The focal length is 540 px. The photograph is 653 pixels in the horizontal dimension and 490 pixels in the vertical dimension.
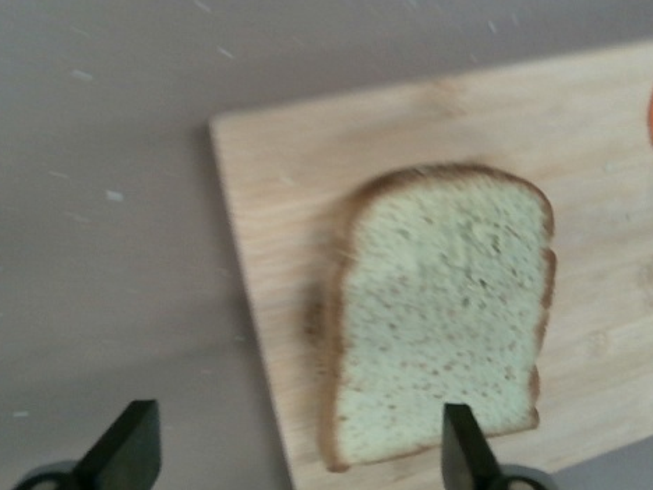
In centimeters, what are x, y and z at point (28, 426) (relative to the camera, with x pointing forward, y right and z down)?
(24.7, -13.3, 8.1)

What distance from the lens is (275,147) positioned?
8.61 inches

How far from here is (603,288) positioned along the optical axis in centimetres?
28.3

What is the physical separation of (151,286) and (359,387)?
0.103m

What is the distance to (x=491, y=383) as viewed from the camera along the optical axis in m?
0.264

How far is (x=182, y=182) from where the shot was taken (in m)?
0.227

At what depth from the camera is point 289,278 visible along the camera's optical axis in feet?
0.787

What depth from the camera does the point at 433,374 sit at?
256mm

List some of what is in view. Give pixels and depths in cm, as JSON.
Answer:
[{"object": "cutting board", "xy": [311, 154], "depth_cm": 22.3}]

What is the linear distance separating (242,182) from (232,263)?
4.2cm

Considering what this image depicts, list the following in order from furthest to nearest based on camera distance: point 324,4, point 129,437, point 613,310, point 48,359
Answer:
point 613,310
point 48,359
point 324,4
point 129,437

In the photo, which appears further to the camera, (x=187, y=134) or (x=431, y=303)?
(x=431, y=303)

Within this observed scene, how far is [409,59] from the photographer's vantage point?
232 millimetres

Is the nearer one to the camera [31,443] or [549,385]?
[31,443]

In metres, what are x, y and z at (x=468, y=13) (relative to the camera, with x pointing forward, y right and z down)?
(0.231, 0.062, -0.102)

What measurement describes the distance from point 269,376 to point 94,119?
13.5 cm

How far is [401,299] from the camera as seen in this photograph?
0.238 meters

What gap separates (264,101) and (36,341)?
5.56 inches
